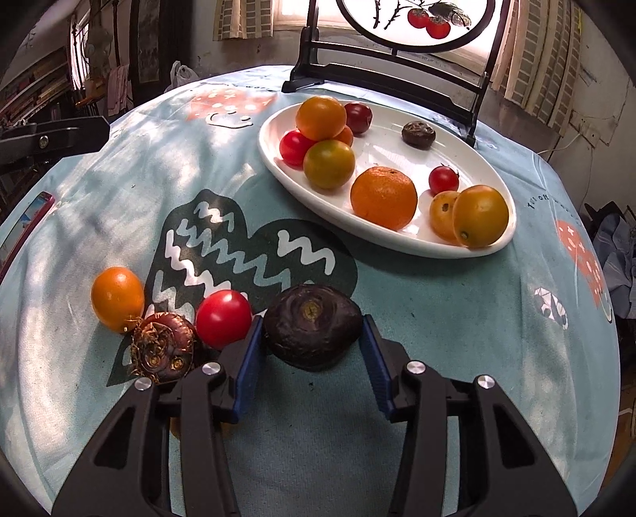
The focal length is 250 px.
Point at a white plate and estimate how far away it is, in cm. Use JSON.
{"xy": [381, 146], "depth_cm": 25.2}
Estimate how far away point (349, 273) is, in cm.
14.6
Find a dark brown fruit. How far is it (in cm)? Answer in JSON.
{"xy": [418, 133], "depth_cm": 25.1}
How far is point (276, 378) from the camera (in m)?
0.111
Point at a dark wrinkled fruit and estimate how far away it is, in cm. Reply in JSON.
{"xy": [310, 323], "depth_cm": 10.7}
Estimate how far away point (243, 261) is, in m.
0.152
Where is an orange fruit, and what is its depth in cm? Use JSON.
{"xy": [382, 194], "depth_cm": 14.2}
